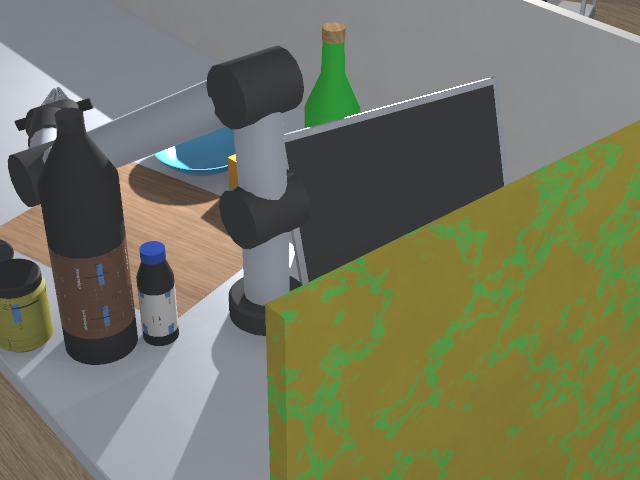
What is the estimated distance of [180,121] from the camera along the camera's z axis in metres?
1.169

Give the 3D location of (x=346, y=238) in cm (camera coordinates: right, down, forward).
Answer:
(3.4, -0.2, 132.1)

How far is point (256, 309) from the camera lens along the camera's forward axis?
4.094 ft

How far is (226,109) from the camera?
1117 mm

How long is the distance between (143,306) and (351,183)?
0.309 meters

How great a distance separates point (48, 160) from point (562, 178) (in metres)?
0.576

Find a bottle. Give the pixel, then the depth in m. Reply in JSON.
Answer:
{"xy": [157, 295], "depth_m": 1.200}

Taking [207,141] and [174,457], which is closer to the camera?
[174,457]

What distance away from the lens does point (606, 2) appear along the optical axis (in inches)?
167.04

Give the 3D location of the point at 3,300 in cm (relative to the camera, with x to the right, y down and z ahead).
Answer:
(-36.8, 7.0, 118.4)

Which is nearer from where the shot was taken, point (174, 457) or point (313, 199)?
point (174, 457)

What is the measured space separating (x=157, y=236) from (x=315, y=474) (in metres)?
0.769

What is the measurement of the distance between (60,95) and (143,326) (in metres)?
0.471

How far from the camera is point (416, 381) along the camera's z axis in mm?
762

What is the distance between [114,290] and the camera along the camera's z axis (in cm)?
116.7

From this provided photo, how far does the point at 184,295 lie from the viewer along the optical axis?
132.7 centimetres

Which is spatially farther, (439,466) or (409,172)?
(409,172)

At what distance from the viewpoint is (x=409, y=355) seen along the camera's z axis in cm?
73.9
